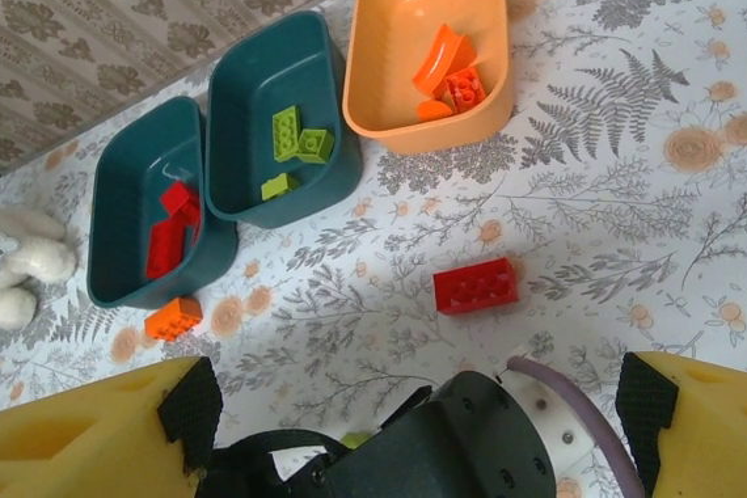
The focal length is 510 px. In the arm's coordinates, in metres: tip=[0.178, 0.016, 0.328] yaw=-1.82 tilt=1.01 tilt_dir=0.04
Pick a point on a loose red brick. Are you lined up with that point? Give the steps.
Loose red brick: at (476, 285)
Where the gripper would land, going straight down: (611, 437)
Offset right in the picture ≈ -0.081 m
Offset up in the picture ≈ 0.114 m
Picture right, in the arm's axes = (cos(yaw), sin(yaw)) = (cos(-1.82), sin(-1.82)) = (-0.247, -0.969)
Picture up, in the arm's axes = (-sin(yaw), cos(yaw)) = (0.969, -0.247)
Move = offset right * picture right + offset up * picture up = -0.081 * (-0.247, -0.969) + 0.114 * (0.969, -0.247) = (0.130, 0.050) m
Goal = tip + move = (0.178, 0.016) + (0.130, 0.050) = (0.308, 0.066) m
Length of the move = sqrt(0.130^2 + 0.050^2) = 0.139 m
Lined up (within 0.02 m)? 0.139 >= 0.02, so no
